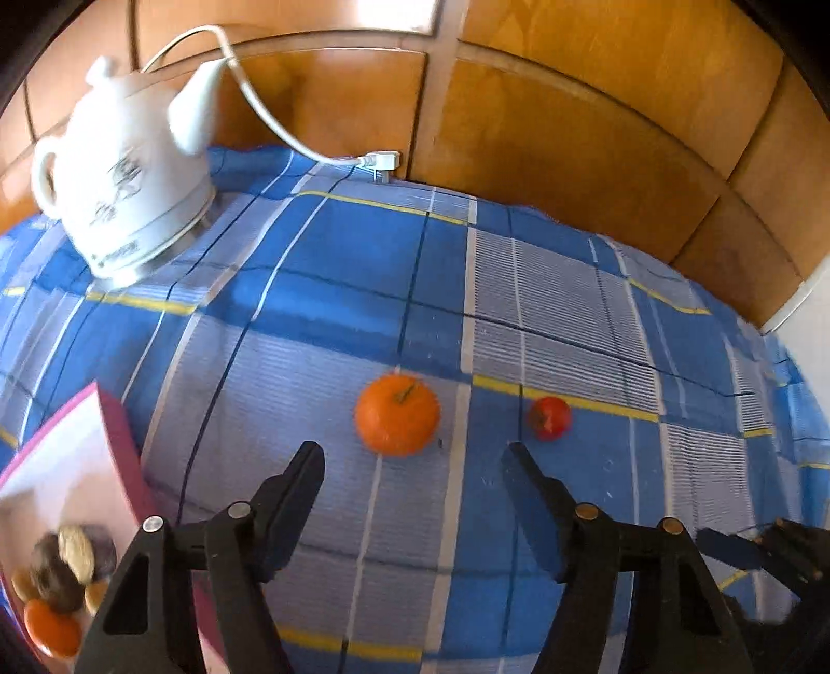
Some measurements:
**which is narrower irl: the smaller orange fruit near [396, 410] or the small red fruit near [549, 417]?**
the small red fruit

**Left or right: which way does the small red fruit near [549, 417] travel to reach the smaller orange fruit near [396, 410] in this shot?**
left

